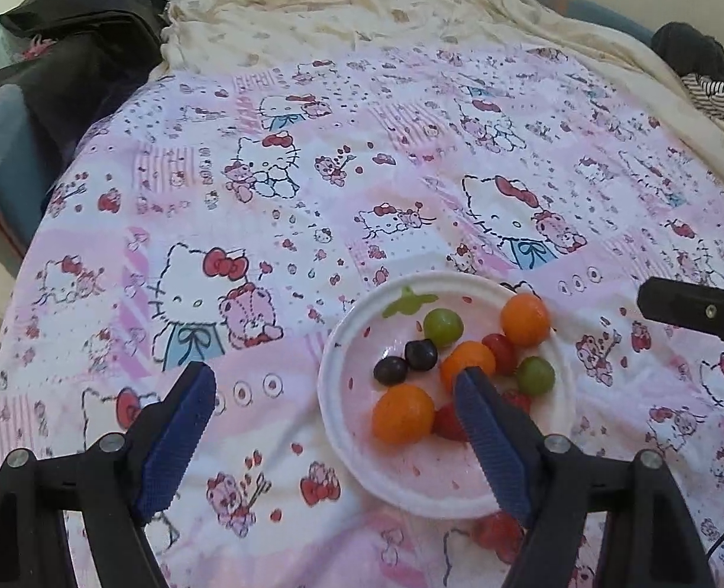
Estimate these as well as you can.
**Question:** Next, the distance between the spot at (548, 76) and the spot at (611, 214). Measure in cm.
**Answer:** Just about 47.1 centimeters.

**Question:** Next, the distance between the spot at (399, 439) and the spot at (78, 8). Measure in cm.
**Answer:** Just about 117.6 centimeters.

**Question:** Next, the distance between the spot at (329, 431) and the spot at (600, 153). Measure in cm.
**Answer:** Just about 53.9 centimeters.

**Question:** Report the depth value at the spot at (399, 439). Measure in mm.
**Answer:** About 228 millimeters from the camera.

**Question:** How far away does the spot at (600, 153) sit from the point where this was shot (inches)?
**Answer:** 17.4 inches, roughly.

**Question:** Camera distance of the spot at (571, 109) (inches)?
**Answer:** The camera is 20.7 inches from the spot at (571, 109).

